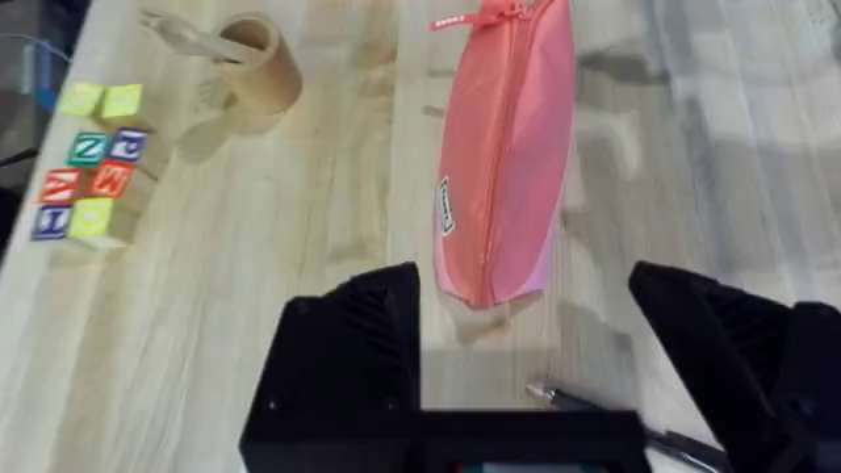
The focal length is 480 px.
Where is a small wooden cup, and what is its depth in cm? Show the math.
Location: (264, 80)
Endpoints: (225, 79), (287, 48)
Size in the image = √((287 - 225)² + (79 - 48)²) = 69 px
Real size ≈ 5.5 cm
Depth = focal length × real size / size in the image = 480 × 5.5 / 69 = 38.3 cm
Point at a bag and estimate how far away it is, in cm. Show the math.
Location: (513, 96)
Endpoints: (441, 154), (566, 152)
Size in the image = √((566 - 441)² + (154 - 152)²) = 125 px
Real size ≈ 8.6 cm
Depth = focal length × real size / size in the image = 480 × 8.6 / 125 = 33.0 cm
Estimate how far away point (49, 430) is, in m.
0.34
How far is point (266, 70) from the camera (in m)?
0.37
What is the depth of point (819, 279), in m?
0.33
